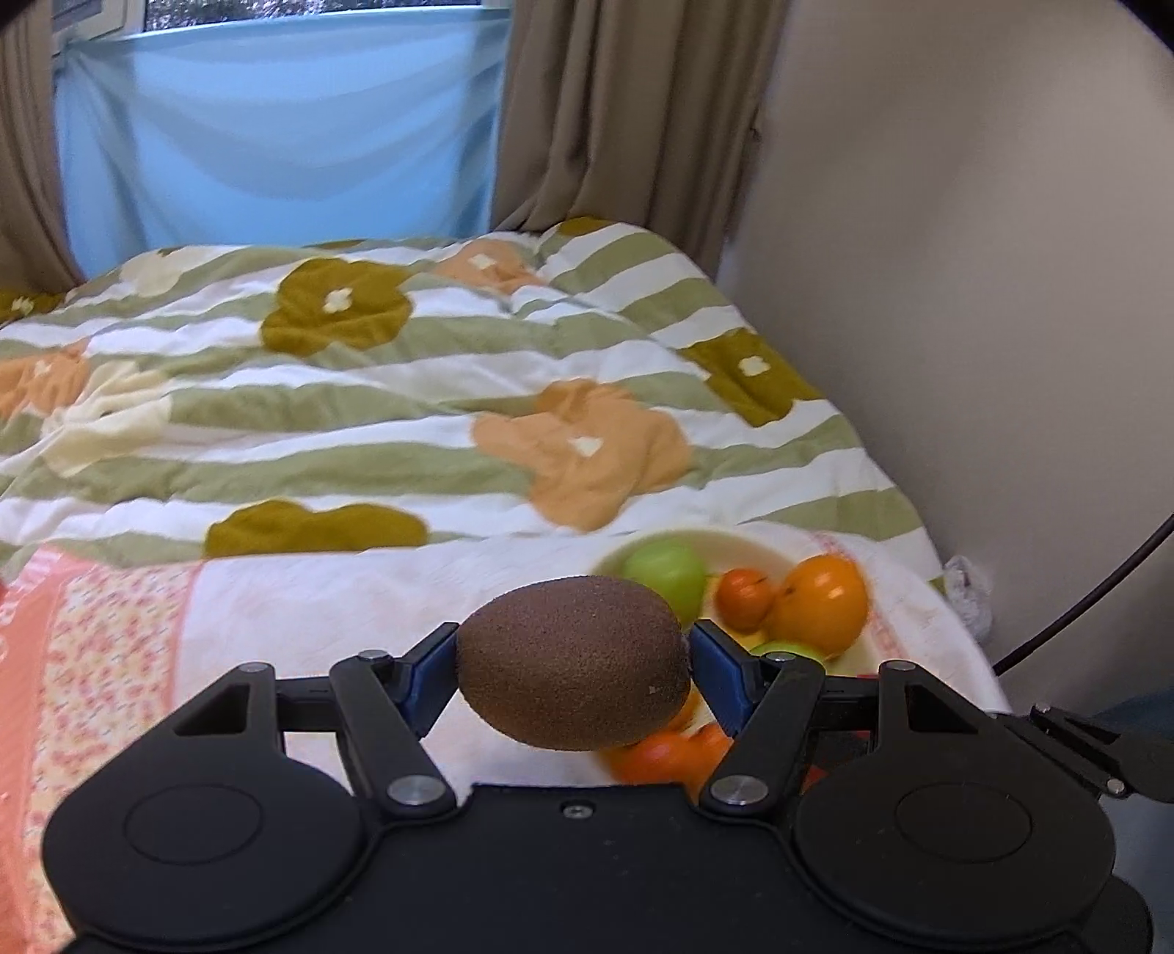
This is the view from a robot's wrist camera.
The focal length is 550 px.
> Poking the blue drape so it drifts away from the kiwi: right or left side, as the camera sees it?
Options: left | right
right
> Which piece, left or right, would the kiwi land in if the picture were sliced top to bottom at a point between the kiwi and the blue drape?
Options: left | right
right
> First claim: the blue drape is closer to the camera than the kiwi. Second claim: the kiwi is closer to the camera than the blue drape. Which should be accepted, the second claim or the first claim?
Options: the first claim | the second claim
the second claim
